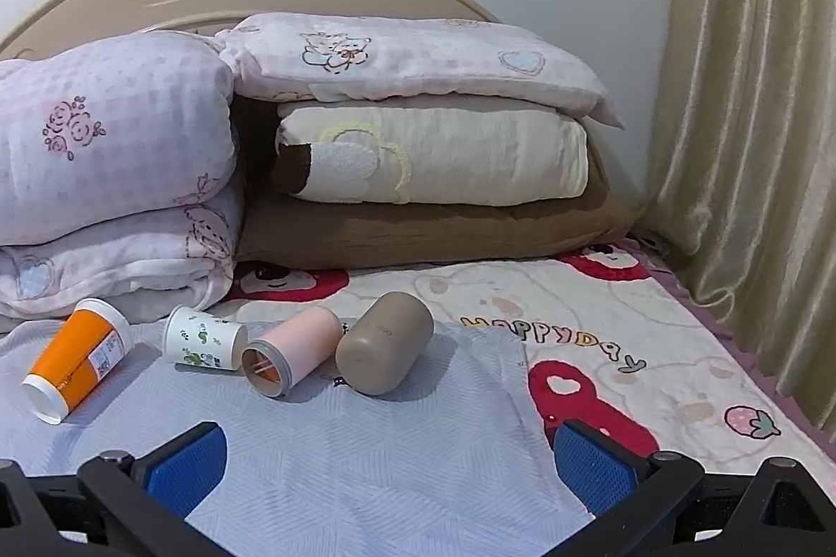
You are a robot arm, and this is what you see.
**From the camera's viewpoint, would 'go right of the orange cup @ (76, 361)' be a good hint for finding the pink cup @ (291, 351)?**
yes

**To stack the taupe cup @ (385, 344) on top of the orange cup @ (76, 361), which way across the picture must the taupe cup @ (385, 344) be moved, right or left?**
left

